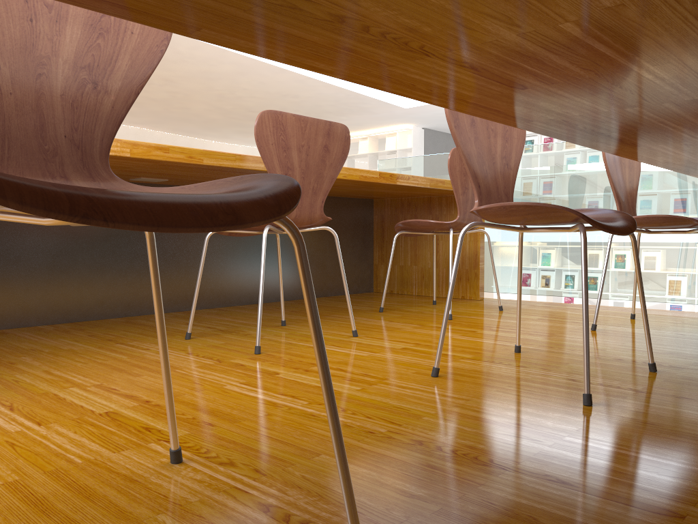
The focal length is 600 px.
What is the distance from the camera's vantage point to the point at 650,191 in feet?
9.01

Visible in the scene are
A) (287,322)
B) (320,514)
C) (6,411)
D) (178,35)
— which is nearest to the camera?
(320,514)

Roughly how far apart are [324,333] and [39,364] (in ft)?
2.89

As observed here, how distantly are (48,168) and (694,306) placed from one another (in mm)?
10866

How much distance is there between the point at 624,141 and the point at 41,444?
1.37 metres

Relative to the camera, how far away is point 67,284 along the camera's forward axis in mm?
2320

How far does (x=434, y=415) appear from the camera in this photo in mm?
1115

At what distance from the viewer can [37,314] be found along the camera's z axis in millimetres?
2244

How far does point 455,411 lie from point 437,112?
356 inches

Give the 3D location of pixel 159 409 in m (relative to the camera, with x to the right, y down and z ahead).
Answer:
(-0.36, 0.28, 1.15)

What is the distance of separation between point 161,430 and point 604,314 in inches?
82.2

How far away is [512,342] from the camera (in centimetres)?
190

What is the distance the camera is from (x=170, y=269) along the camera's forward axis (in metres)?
2.64

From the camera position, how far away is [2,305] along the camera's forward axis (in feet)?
7.07

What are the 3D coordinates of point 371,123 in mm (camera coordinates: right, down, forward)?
(404, -2440, 10687)

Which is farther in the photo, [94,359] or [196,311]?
[196,311]

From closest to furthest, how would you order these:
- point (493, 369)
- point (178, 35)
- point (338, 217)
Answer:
point (493, 369)
point (338, 217)
point (178, 35)

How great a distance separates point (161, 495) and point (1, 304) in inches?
67.4

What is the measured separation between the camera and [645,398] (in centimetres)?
124

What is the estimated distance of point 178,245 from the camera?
267cm

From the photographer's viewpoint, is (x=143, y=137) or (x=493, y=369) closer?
(x=493, y=369)

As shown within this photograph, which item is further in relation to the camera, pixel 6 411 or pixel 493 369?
pixel 493 369

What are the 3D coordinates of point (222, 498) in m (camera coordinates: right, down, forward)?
(-0.16, 0.30, 0.76)
